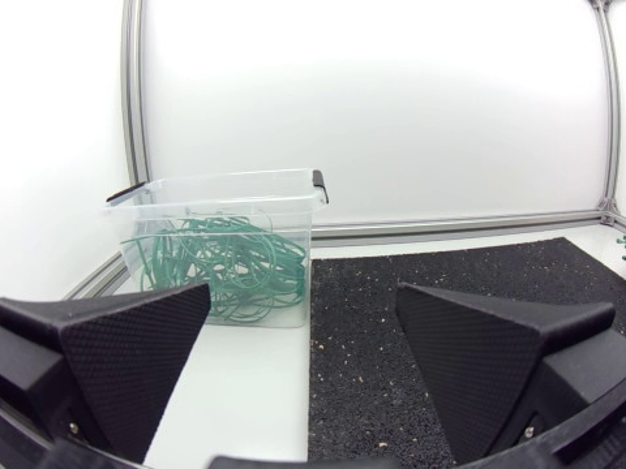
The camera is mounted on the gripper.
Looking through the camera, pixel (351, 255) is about 56 centimeters away.
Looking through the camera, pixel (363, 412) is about 23 centimeters away.
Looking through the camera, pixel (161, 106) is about 55 centimeters away.
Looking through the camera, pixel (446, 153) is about 59 centimeters away.
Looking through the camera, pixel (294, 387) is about 27 centimeters away.
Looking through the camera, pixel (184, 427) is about 22 centimeters away.
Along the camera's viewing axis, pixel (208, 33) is 49 centimeters out.
